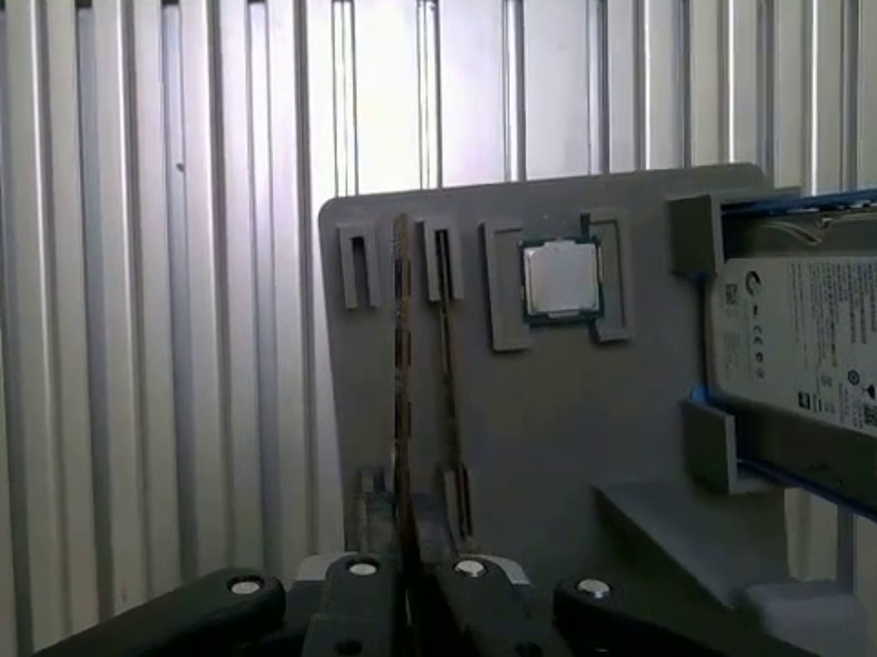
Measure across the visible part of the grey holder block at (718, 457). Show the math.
Actual size ≈ 4.5 cm
Edges: (688, 401), (738, 494)
Apparent size = √((738 − 688)² + (494 − 401)²) = 106 px
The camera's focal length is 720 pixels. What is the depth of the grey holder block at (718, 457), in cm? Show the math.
Depth = focal length × actual size ÷ apparent size = 720 × 4.5 ÷ 106 = 30.6 cm
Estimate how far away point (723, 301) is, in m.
0.306
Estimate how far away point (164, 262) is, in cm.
33.0
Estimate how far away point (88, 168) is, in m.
0.329
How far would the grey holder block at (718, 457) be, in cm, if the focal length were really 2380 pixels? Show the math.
Depth = focal length × actual size ÷ apparent size = 2380 × 4.5 ÷ 106 = 101.0 cm
